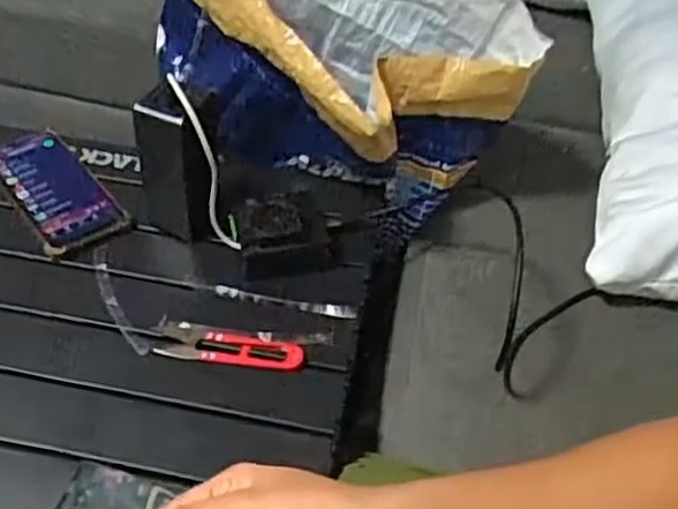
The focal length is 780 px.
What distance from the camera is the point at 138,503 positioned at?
1.624 feet

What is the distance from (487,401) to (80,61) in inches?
31.16

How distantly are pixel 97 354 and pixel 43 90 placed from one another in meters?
0.705

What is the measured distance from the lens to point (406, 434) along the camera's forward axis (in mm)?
638

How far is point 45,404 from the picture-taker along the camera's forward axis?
0.567m

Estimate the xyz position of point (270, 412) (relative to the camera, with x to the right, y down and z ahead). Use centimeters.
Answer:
(-5.2, 11.9, 58.0)

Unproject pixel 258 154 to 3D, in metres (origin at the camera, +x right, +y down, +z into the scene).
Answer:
(-0.080, -0.099, 0.776)

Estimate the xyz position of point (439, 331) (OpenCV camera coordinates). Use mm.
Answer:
(90, 70, 707)

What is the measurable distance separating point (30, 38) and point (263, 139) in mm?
543

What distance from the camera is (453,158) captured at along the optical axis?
2.536 feet

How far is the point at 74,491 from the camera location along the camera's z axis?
50.3 centimetres

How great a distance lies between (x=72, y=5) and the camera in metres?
1.061

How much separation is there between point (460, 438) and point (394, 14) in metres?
0.432

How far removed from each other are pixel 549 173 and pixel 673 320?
22.8cm

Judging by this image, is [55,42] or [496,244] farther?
[55,42]

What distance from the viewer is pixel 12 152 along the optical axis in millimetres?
759

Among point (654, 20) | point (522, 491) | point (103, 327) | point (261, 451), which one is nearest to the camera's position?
point (522, 491)

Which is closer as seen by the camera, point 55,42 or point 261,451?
point 261,451

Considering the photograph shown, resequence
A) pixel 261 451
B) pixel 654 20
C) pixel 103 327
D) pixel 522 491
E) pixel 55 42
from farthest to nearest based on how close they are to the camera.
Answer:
pixel 55 42 > pixel 654 20 > pixel 103 327 > pixel 261 451 > pixel 522 491

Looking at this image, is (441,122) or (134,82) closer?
(441,122)

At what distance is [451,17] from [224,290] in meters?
0.359

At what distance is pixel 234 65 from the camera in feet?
2.371

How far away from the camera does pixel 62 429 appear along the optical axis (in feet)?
1.804
